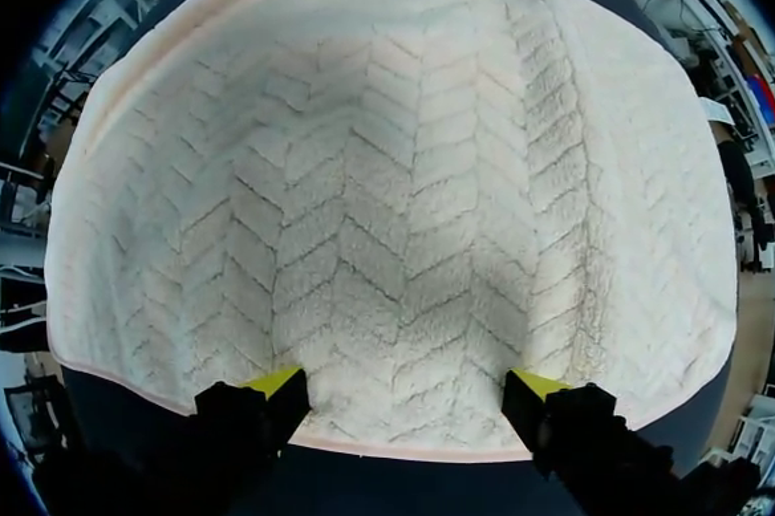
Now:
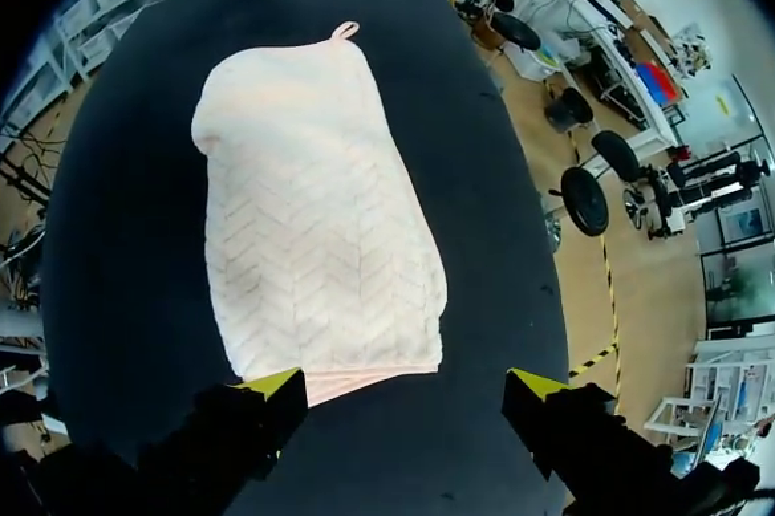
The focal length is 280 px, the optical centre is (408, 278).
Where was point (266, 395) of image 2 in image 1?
on the gripper
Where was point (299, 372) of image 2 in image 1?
on the gripper
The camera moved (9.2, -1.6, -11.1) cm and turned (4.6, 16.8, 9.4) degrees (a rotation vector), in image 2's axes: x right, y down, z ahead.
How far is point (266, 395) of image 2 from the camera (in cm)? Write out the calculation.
Same point in image 1: it moves with the camera, so can't triangulate
Estimated depth ≈ 7.3 cm
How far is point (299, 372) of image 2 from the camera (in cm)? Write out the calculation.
Same point in image 1: it moves with the camera, so can't triangulate
Estimated depth ≈ 9.8 cm
